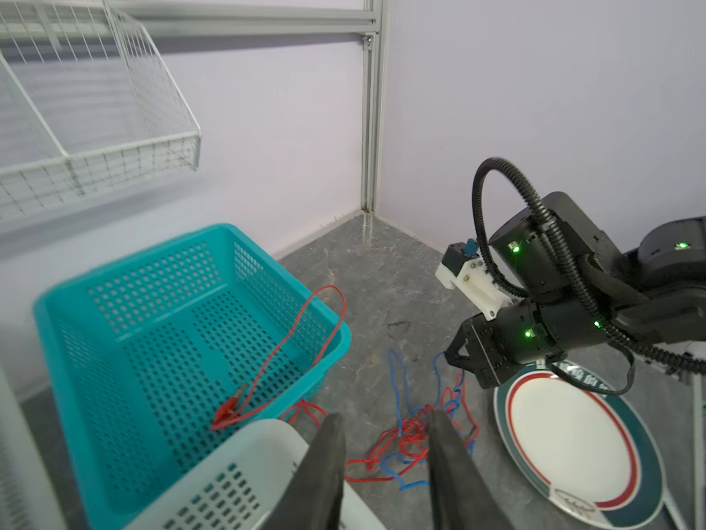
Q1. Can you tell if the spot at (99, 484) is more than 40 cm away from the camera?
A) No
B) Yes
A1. A) No

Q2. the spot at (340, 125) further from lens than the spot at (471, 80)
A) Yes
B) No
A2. A) Yes

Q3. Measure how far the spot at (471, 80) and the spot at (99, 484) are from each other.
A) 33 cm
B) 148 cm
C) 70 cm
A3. C) 70 cm

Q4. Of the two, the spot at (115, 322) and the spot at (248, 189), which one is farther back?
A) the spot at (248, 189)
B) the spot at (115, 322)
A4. A) the spot at (248, 189)

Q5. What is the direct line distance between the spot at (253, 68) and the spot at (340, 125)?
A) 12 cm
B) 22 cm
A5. B) 22 cm

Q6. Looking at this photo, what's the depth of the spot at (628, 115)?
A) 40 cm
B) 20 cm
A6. A) 40 cm

